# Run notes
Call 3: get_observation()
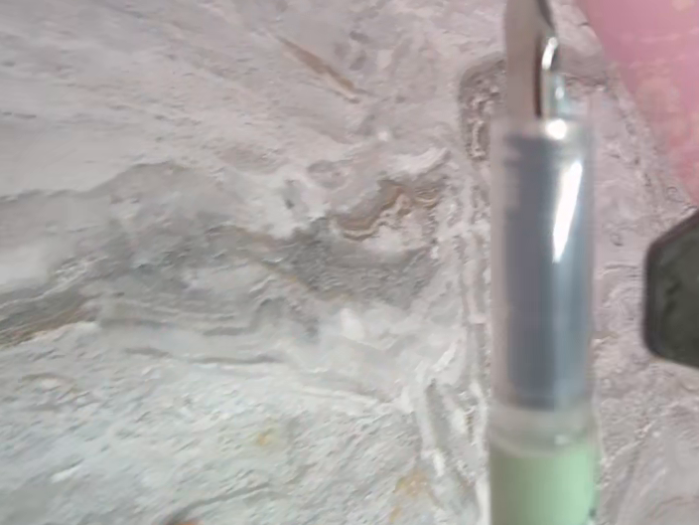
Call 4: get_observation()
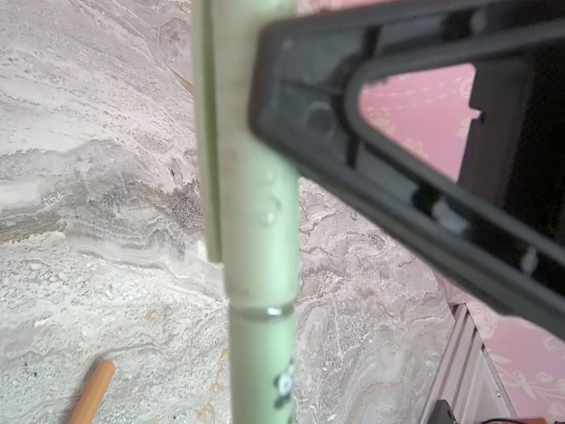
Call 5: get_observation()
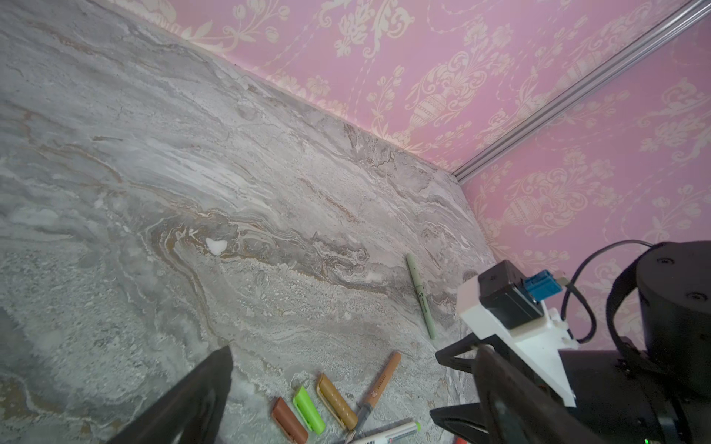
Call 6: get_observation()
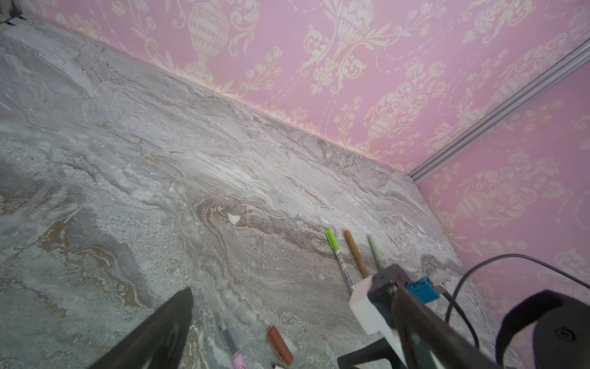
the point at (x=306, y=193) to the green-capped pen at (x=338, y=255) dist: 14cm
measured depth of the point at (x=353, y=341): 32cm
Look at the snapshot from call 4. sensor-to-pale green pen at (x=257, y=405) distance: 7cm
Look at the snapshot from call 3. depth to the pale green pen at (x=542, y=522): 6cm
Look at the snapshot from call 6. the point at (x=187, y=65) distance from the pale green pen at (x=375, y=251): 59cm
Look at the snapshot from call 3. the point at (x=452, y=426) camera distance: 34cm
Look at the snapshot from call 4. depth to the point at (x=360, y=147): 6cm
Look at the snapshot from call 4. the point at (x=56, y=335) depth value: 22cm
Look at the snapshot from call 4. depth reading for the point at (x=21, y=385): 20cm
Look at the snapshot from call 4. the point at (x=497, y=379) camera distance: 70cm
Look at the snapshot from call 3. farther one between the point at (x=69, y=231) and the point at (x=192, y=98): the point at (x=192, y=98)
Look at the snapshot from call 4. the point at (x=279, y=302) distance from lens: 7cm
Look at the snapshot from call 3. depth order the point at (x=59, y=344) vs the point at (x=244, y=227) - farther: the point at (x=244, y=227)
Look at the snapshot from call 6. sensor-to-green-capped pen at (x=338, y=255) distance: 40cm
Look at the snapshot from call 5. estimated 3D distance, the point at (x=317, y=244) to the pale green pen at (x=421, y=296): 20cm
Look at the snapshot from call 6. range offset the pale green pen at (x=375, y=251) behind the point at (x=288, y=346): 19cm
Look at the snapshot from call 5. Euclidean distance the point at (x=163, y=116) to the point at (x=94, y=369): 25cm
